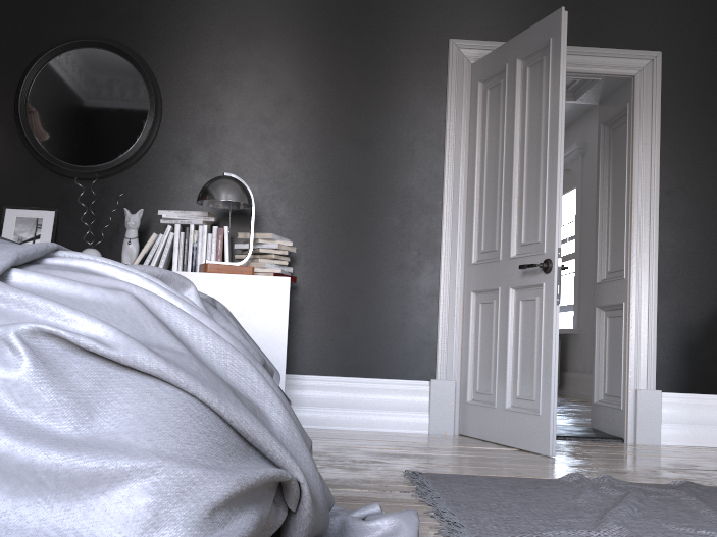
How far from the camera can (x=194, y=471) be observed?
1.59 meters

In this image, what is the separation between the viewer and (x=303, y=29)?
5.82m

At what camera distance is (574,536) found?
2586mm

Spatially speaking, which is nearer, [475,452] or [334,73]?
[475,452]

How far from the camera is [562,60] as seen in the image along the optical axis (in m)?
4.85

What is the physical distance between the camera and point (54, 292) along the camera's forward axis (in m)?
1.80

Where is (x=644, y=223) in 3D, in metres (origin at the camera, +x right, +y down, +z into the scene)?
(1.83, -0.29, 5.87)

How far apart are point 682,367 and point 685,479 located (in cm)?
187

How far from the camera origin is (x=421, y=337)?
5.71 m

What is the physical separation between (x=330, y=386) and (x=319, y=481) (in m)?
3.60

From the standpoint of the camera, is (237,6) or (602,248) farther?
(602,248)

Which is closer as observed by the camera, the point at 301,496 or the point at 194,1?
the point at 301,496

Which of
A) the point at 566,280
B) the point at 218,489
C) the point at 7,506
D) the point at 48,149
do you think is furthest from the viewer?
the point at 566,280

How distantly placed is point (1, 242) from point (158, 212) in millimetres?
3240

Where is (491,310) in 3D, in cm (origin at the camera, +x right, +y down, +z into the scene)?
(79, 25, 543)

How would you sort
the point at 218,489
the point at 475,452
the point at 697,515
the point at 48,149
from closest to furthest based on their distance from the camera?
the point at 218,489 → the point at 697,515 → the point at 475,452 → the point at 48,149

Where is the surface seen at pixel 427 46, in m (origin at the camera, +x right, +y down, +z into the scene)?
(0.45, -1.44, 5.87)

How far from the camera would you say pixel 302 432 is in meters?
2.09

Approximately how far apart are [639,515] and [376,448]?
1849 mm

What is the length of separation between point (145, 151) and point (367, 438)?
2261 millimetres

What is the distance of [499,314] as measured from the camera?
528 cm

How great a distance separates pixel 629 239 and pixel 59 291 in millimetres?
4722

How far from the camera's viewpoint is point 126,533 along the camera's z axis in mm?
1500
